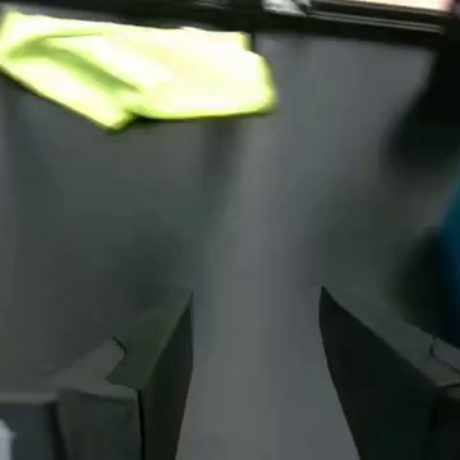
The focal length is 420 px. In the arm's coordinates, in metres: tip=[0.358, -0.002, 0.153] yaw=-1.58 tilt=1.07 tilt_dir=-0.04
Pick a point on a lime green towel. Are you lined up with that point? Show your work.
Lime green towel: pixel (119, 70)
Going straight down, the gripper lands at: (218, 454)
Offset right in the image ≈ -0.102 m
Offset up in the image ≈ 0.339 m
Image right, in the arm's axes = (cos(yaw), sin(yaw)) = (cos(-1.58), sin(-1.58)) = (-0.009, -1.000)
Image up, in the arm's axes = (-sin(yaw), cos(yaw)) = (1.000, -0.009)
Move = offset right * image right + offset up * image up = -0.102 * (-0.009, -1.000) + 0.339 * (1.000, -0.009) = (0.340, 0.099) m
Goal = tip + move = (0.358, -0.002) + (0.340, 0.099) = (0.698, 0.097) m
Distance to move = sqrt(0.340^2 + 0.099^2) = 0.354 m
Lined up (within 0.02 m)? 0.354 >= 0.02, so no
